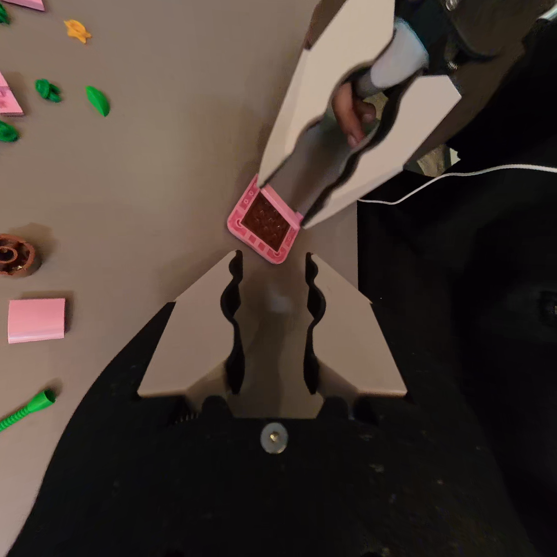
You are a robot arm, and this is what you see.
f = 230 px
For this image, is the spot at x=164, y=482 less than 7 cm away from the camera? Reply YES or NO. YES.
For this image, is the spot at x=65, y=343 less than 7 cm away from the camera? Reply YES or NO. NO.
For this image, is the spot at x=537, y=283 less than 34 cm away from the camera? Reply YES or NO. YES.
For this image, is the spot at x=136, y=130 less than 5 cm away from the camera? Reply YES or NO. NO.
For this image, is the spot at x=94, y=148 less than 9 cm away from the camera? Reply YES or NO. NO.
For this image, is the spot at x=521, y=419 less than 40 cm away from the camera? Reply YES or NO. YES.
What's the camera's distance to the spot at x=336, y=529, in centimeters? 3.9 cm.
